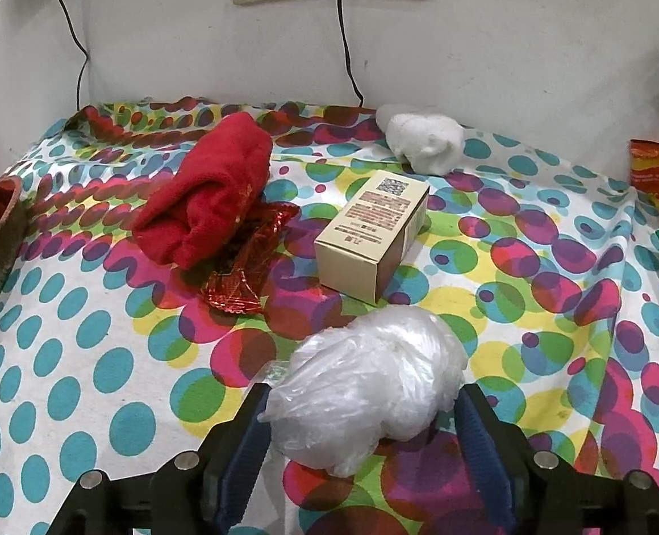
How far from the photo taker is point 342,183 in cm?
21.5

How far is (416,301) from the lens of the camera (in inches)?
5.97

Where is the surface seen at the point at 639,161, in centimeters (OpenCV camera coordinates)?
(26.3, -10.3, 20.5)

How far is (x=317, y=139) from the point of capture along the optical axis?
0.863 feet

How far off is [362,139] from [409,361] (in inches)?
8.21

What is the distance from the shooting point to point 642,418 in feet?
0.312

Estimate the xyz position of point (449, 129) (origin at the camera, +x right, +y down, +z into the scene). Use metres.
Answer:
(0.072, -0.087, 0.195)

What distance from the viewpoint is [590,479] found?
5.5cm

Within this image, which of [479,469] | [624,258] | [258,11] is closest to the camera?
[479,469]

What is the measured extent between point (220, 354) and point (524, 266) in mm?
153

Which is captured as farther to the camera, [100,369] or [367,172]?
[367,172]

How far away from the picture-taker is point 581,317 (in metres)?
0.125

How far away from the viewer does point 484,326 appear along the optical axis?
0.455 feet

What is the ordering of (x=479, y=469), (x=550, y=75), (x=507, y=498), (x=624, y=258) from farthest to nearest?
(x=550, y=75) → (x=624, y=258) → (x=479, y=469) → (x=507, y=498)

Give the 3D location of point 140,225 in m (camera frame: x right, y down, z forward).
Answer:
(-0.087, -0.021, 0.143)

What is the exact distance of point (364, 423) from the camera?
91mm

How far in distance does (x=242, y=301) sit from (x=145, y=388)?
0.059 metres

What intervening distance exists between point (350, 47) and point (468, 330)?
24.6cm

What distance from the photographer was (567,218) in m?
0.186

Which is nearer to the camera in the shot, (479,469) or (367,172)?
(479,469)

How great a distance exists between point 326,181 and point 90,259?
167mm

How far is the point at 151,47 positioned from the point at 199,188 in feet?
1.020

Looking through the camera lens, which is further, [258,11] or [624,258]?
[258,11]
